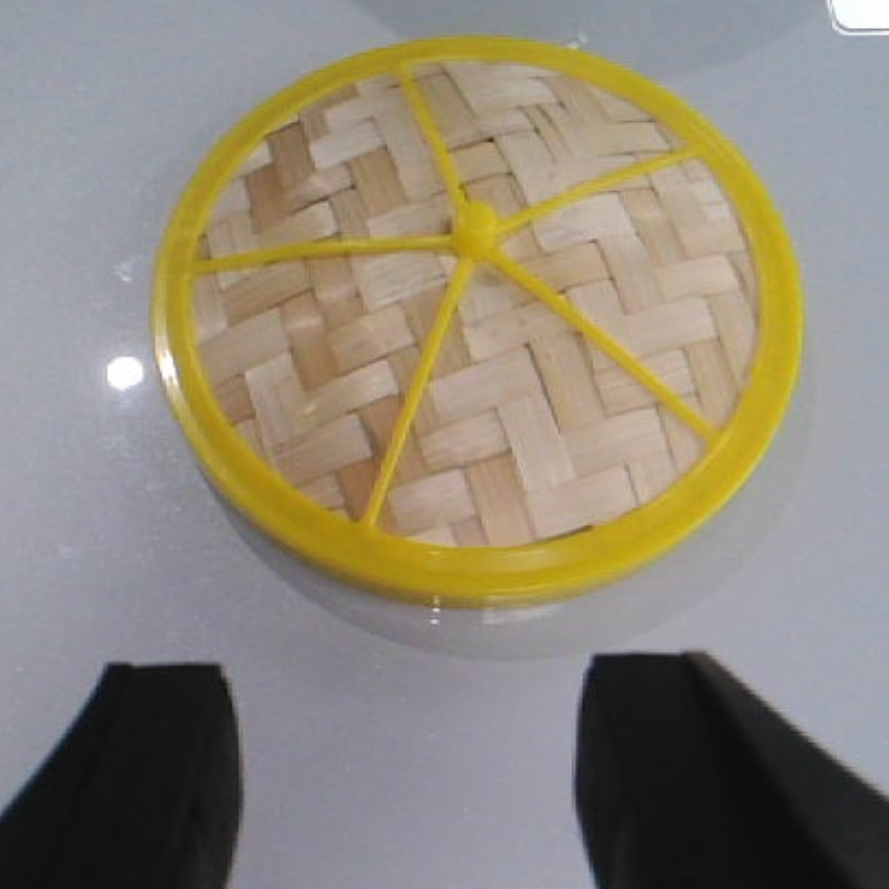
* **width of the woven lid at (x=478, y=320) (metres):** 0.217
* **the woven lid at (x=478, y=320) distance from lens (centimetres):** 34.2
